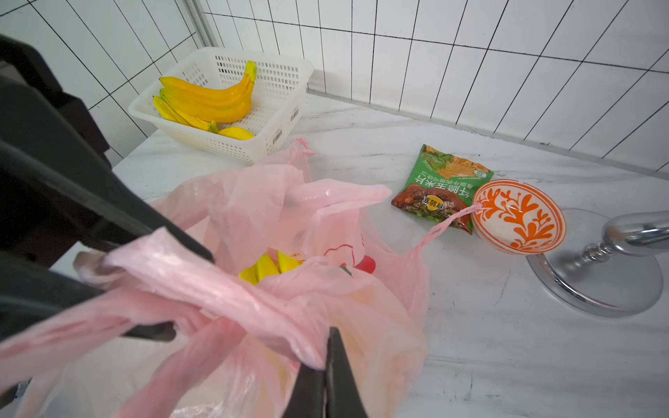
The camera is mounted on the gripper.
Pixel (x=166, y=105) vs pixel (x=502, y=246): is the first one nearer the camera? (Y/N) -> N
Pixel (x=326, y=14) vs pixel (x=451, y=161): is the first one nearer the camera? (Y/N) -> N
